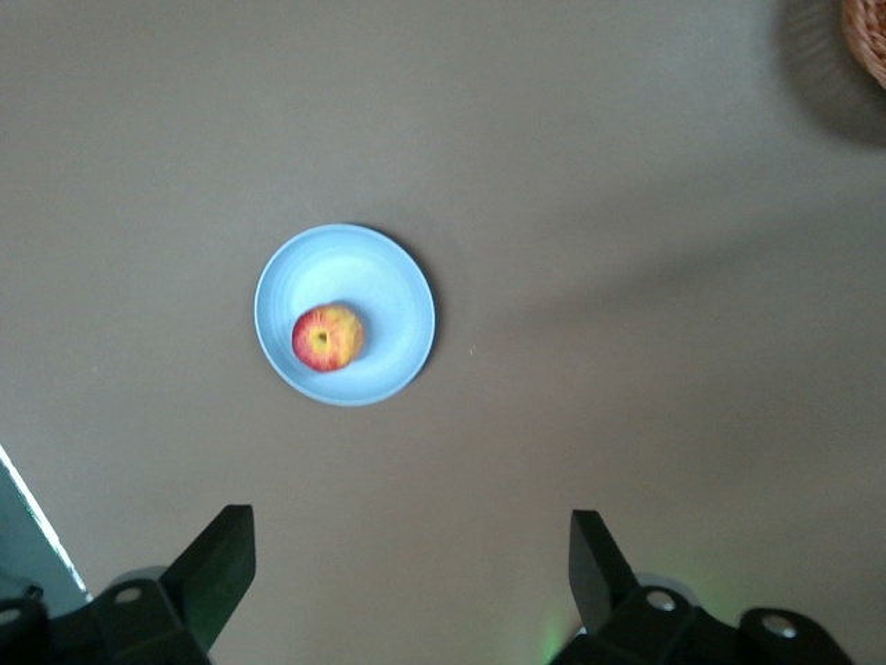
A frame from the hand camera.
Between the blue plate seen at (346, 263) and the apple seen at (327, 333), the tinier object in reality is the apple.
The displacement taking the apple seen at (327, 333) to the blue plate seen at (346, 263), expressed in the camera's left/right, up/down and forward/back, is 0.013 meters to the right, 0.077 meters up and 0.038 meters forward.
